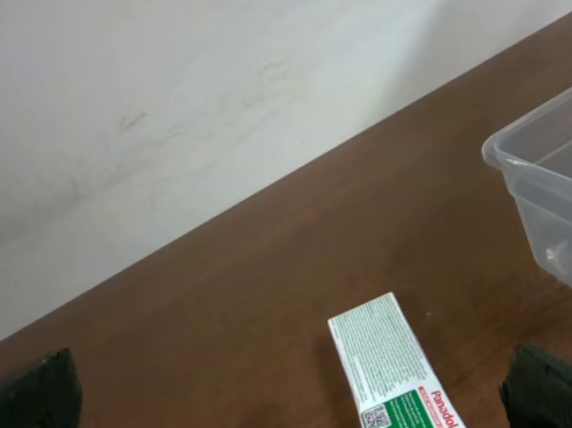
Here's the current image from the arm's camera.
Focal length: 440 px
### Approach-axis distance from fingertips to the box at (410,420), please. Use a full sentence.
The box at (410,420) lies ahead of the gripper tips, along the gripper axis, by 3.5 inches.

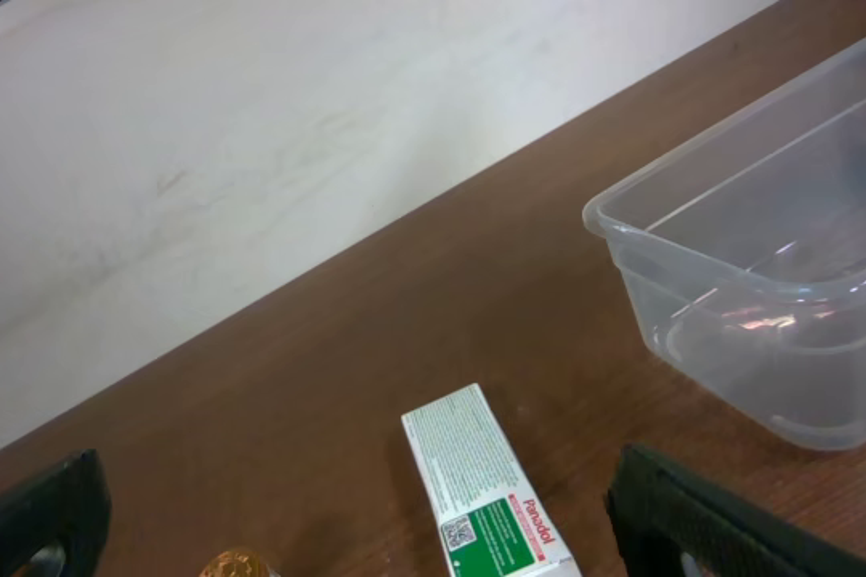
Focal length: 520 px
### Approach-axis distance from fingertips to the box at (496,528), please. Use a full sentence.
The box at (496,528) lies ahead of the gripper tips, along the gripper axis, by 3.6 inches.

